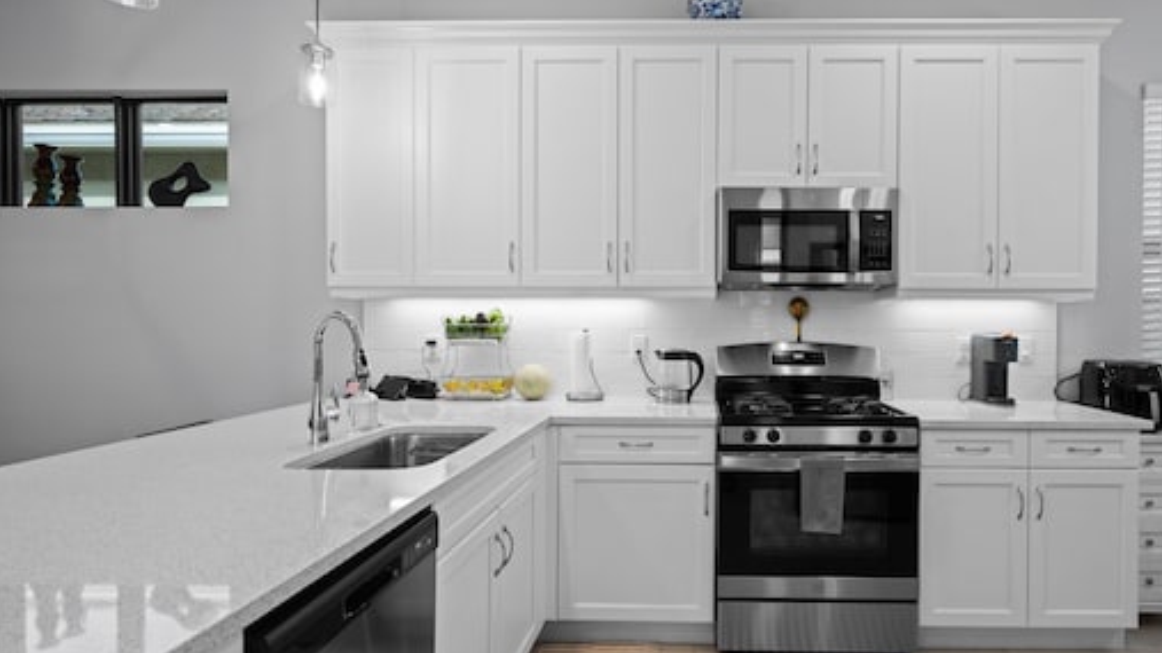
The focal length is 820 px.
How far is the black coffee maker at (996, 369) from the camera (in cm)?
360.2
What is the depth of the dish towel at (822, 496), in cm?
311.9
